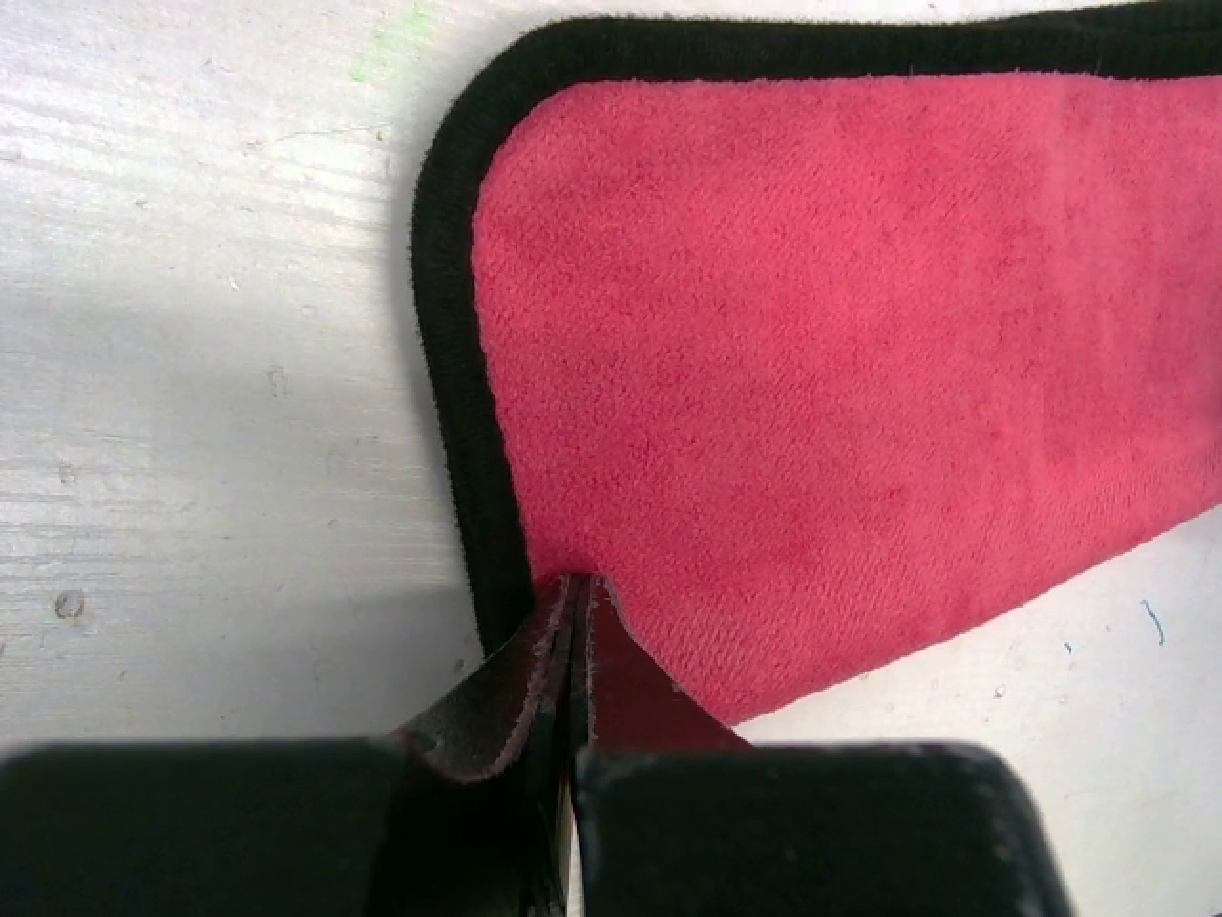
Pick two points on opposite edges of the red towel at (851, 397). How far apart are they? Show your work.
Real span ≈ 13.1 cm
Opposite edges: (842, 78), (859, 670)
Apparent span = √((859 - 842)² + (670 - 78)²) = 592 px
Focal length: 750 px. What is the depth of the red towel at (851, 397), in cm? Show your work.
Distance = focal length · real span / apparent span = 750 · 13.1 / 592 = 16.6 cm
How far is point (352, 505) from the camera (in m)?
0.130
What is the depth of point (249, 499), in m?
0.123
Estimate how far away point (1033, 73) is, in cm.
16.8
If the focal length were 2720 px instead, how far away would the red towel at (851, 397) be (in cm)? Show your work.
Distance = focal length · real span / apparent span = 2720 · 13.1 / 592 = 60.2 cm
